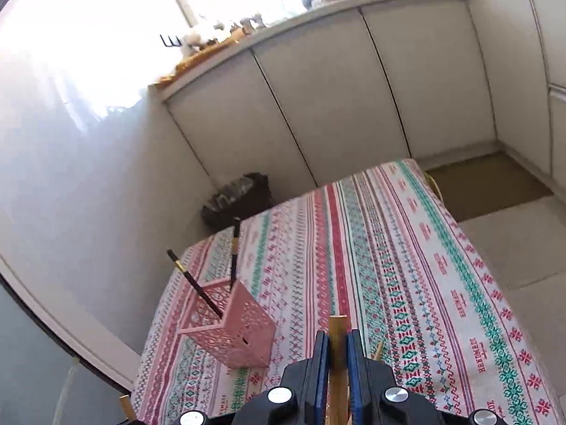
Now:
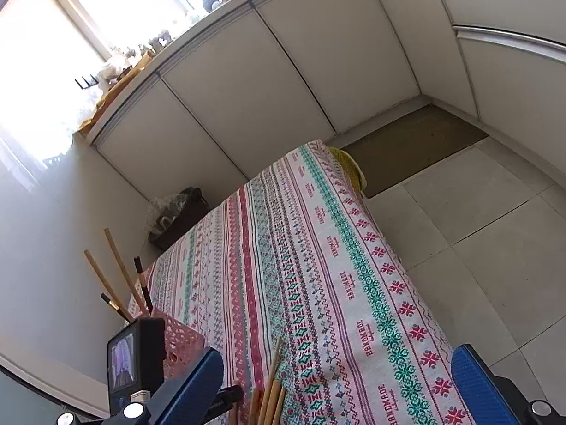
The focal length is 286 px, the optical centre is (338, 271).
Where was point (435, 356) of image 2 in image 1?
[538, 380]
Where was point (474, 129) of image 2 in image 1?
[541, 185]
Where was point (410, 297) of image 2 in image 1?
[517, 324]
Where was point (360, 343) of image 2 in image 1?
[473, 359]
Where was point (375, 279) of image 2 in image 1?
[486, 302]
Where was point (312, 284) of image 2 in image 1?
[419, 296]
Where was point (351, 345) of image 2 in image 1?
[464, 360]
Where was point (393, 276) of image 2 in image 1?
[502, 303]
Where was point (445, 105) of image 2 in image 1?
[517, 156]
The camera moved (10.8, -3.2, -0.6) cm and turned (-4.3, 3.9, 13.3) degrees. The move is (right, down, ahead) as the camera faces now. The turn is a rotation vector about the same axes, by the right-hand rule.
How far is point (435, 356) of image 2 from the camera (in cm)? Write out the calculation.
Same point in image 1: (538, 380)
Lens distortion: too large to triangulate
Estimated depth ≈ 23.1 cm
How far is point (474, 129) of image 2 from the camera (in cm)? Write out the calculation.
Same point in image 1: (541, 185)
Lens distortion: too large to triangulate
Estimated depth ≈ 83.7 cm
